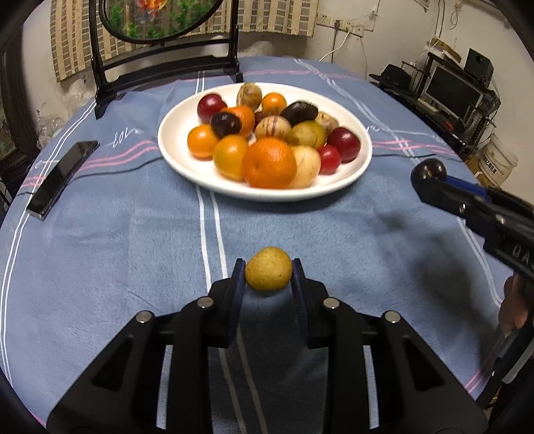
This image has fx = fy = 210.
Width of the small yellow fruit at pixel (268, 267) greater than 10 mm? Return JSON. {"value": true}
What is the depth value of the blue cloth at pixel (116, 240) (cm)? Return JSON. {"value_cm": 14.7}
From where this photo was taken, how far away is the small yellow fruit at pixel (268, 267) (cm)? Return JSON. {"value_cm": 10.6}
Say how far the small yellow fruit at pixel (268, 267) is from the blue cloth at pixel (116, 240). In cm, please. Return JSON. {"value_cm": 14.1}
